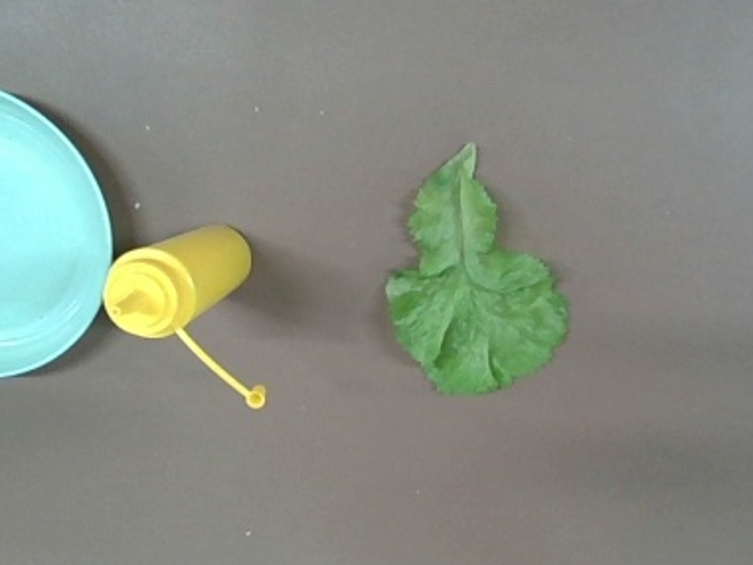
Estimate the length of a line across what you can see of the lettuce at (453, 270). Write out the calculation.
Physical size ≈ 14.4 cm
Opposite edges: (413, 204), (519, 378)
Apparent size = √((519 − 413)² + (378 − 204)²) = 204 px
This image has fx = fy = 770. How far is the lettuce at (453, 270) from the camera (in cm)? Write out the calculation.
Distance from the camera = focal length × physical size / apparent size = 770 × 14.4 / 204 = 54.4 cm
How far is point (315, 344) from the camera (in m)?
0.547
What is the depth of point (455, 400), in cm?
55.8
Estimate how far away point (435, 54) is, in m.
0.498
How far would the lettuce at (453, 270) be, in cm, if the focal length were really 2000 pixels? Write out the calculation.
Distance from the camera = focal length × physical size / apparent size = 2000 × 14.4 / 204 = 141.2 cm
